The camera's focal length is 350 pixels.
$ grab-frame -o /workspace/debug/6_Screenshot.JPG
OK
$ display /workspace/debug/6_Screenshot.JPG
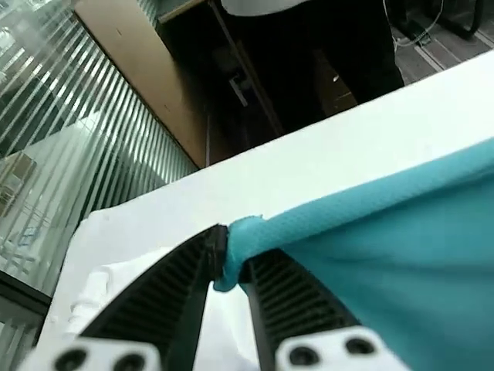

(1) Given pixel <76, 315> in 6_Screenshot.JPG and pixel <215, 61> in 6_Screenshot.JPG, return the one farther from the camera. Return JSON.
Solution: {"value": "pixel <215, 61> in 6_Screenshot.JPG"}
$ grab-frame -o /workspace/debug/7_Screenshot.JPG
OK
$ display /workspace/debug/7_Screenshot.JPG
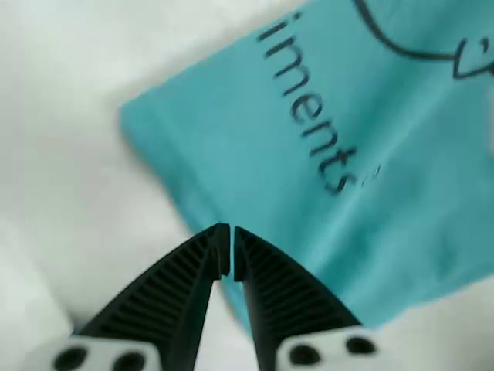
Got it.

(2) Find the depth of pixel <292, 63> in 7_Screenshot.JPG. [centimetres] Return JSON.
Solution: {"value_cm": 14.9}
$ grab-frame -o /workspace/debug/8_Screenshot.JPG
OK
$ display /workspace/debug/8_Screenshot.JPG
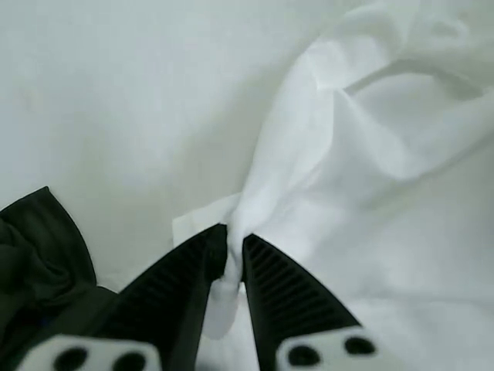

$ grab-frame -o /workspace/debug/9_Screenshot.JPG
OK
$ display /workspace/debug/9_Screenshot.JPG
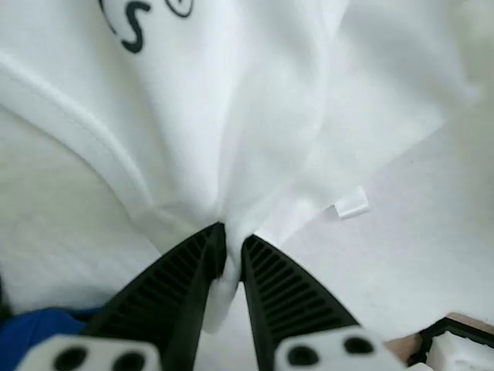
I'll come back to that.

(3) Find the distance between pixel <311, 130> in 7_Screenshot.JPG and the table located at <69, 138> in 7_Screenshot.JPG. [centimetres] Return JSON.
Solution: {"value_cm": 10.3}
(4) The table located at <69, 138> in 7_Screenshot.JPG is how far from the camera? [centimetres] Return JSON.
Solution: {"value_cm": 14.3}
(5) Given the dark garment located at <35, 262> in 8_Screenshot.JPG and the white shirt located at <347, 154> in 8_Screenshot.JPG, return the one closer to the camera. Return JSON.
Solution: {"value": "white shirt"}
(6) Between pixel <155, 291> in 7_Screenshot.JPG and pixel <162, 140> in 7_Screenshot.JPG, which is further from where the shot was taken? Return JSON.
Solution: {"value": "pixel <162, 140> in 7_Screenshot.JPG"}
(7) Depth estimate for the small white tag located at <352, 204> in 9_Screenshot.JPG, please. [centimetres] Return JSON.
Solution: {"value_cm": 15.2}
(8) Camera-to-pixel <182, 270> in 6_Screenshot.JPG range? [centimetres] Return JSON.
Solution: {"value_cm": 10.6}
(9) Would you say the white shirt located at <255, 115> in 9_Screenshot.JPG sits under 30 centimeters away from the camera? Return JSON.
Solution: {"value": true}
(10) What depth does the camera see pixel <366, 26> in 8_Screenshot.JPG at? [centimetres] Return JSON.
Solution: {"value_cm": 17.1}
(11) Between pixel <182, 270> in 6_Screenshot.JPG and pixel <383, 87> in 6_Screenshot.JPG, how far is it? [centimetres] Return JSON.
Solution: {"value_cm": 117.9}
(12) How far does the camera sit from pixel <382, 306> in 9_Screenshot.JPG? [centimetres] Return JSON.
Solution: {"value_cm": 18.7}
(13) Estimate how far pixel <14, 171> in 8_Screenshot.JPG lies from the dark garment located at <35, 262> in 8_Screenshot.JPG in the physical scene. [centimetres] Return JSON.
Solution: {"value_cm": 7.0}
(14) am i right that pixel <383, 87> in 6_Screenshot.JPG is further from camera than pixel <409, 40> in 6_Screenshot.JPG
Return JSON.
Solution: {"value": false}
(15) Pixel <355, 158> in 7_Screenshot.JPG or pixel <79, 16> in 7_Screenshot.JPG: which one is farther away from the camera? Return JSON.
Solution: {"value": "pixel <355, 158> in 7_Screenshot.JPG"}
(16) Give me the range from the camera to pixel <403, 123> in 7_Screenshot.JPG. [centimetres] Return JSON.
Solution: {"value_cm": 15.9}
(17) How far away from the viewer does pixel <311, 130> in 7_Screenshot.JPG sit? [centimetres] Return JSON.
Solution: {"value_cm": 15.9}
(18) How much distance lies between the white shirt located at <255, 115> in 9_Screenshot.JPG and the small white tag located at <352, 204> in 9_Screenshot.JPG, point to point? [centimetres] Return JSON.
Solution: {"value_cm": 5.7}
